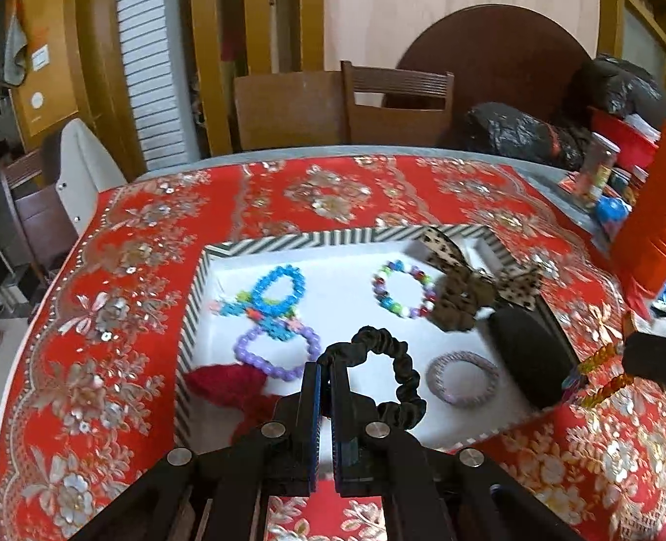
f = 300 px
### Which of the spot at 485,183 and the spot at 437,403 is the camera farther from?
[A] the spot at 437,403
[B] the spot at 485,183
[B] the spot at 485,183

### Okay, the spot at 117,433 versus the spot at 423,216: which one's closer to the camera?
[A] the spot at 117,433
[B] the spot at 423,216
[A] the spot at 117,433

### the depth at the spot at 225,191?
[A] 0.455 metres
[B] 0.288 metres
[A] 0.455 metres

### Is the spot at 257,297 in front of the spot at 400,505, as seen from the camera?
[A] No
[B] Yes
[A] No

### Distance, the spot at 423,216 to the spot at 225,191?
[A] 0.307 metres
[B] 0.672 metres
[A] 0.307 metres

